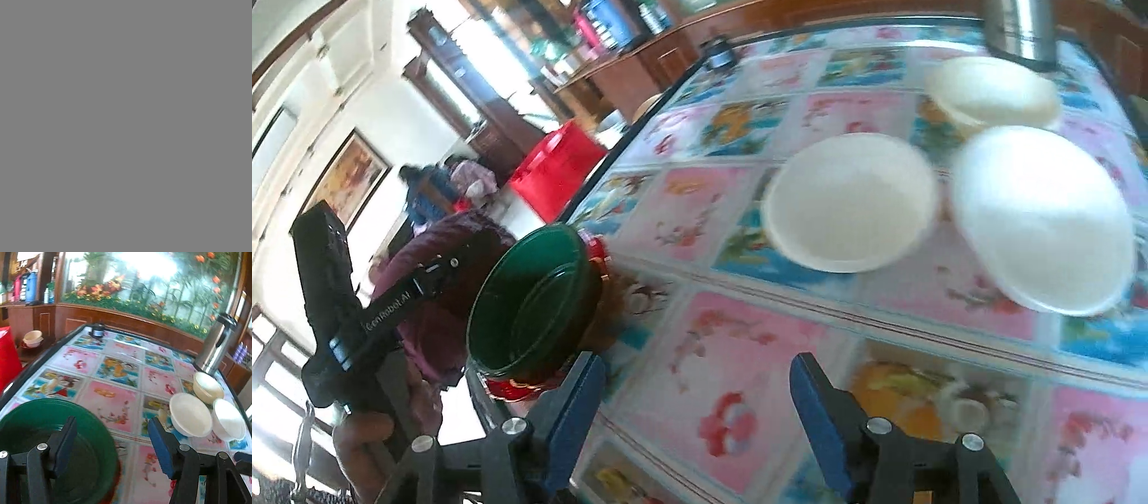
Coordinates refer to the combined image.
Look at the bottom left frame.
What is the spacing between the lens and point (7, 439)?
135 mm

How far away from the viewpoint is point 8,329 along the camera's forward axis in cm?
46.1

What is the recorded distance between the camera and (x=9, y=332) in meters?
0.460

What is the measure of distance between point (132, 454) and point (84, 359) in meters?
0.328

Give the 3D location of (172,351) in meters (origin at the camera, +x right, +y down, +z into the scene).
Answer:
(0.242, -0.141, 0.708)

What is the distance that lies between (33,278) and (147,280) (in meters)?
1.180

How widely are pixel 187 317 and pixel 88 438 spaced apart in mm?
1478

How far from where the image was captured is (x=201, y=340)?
132.9 cm

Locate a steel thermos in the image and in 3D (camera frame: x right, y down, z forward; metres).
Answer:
(218, 345), at (0.392, -0.139, 0.498)

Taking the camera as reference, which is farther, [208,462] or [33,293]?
[33,293]

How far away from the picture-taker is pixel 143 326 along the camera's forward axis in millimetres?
1297

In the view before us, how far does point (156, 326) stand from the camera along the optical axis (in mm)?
1285

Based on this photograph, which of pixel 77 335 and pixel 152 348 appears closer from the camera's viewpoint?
pixel 77 335

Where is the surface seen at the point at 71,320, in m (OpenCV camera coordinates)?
(-0.547, -0.597, 1.305)

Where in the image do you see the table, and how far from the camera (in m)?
(112,394), 0.354 m

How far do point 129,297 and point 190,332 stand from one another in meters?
0.703

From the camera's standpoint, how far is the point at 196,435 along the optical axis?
255mm

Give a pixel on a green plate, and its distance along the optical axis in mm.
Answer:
(40, 426), 194 mm

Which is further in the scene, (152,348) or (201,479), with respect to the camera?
(152,348)

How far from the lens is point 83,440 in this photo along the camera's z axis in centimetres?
21.9
